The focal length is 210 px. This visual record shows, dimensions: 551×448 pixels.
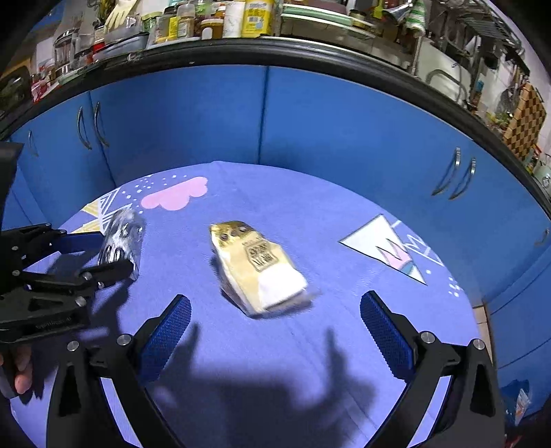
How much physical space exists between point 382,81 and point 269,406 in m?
0.381

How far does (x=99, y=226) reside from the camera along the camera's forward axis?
18.4cm

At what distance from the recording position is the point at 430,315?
16.7 centimetres

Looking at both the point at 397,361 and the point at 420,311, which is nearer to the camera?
the point at 397,361

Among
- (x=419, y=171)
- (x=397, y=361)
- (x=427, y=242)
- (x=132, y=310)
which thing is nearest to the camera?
(x=397, y=361)

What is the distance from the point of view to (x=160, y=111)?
0.917 ft

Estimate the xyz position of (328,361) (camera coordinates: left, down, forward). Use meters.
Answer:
(-0.041, 0.097, 0.137)

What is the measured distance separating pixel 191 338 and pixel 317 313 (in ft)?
0.333

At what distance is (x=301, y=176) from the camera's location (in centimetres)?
28.7

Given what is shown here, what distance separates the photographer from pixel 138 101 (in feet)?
0.851

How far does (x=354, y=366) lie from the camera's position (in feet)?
0.441

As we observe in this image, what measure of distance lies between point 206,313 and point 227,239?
61 mm

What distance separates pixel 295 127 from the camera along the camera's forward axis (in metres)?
0.294

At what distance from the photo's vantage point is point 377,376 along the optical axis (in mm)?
128

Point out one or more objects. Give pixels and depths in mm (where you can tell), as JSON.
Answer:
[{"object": "yellow-and-white snack wrapper", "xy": [258, 269], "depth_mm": 155}, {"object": "cluttered counter", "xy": [220, 20]}]

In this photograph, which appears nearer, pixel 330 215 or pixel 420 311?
pixel 420 311

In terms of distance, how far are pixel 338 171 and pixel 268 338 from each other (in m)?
0.289

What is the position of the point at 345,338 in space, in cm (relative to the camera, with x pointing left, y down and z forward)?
(-5.7, 8.5, 15.1)
